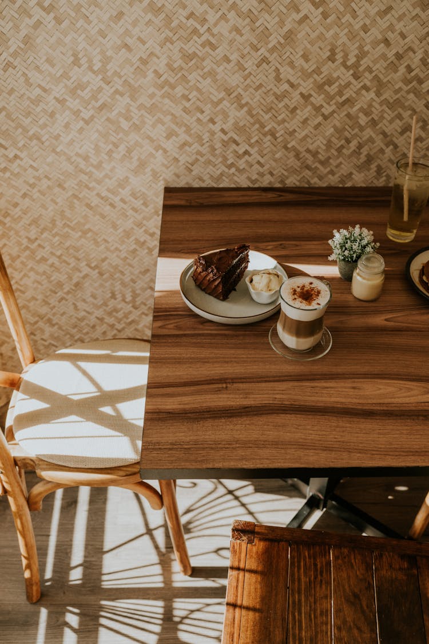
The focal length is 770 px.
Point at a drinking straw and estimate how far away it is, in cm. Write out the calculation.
Pixel: (409, 172)
Opposite edges: (405, 221), (415, 114)
Size in pixels = sqrt((415 - 405)^2 + (221 - 114)^2) = 107 px
Actual size ≈ 21.4 cm
Distance from the camera = focal length * actual size / size in pixels = 770 * 21.4 / 107 = 154.0 cm
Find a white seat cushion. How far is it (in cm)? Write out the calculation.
Pixel: (86, 405)
Opposite edges: (25, 449), (149, 357)
Size in pixels = sqrt((149 - 25)^2 + (449 - 357)^2) = 154 px
Actual size ≈ 33.7 cm
Distance from the camera = focal length * actual size / size in pixels = 770 * 33.7 / 154 = 168.5 cm
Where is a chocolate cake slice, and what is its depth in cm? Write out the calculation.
Pixel: (221, 271)
Opposite edges: (197, 286), (249, 249)
Size in pixels = sqrt((249 - 197)^2 + (286 - 249)^2) = 64 px
Actual size ≈ 12.5 cm
Distance from the camera = focal length * actual size / size in pixels = 770 * 12.5 / 64 = 150.4 cm
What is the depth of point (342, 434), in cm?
132.7
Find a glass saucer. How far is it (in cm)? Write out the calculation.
Pixel: (301, 354)
Opposite edges: (269, 343), (330, 348)
Size in pixels = sqrt((330 - 269)^2 + (348 - 343)^2) = 61 px
Actual size ≈ 11.5 cm
Distance from the camera = focal length * actual size / size in pixels = 770 * 11.5 / 61 = 145.2 cm
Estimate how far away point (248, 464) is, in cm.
128.7
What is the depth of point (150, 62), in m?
1.69
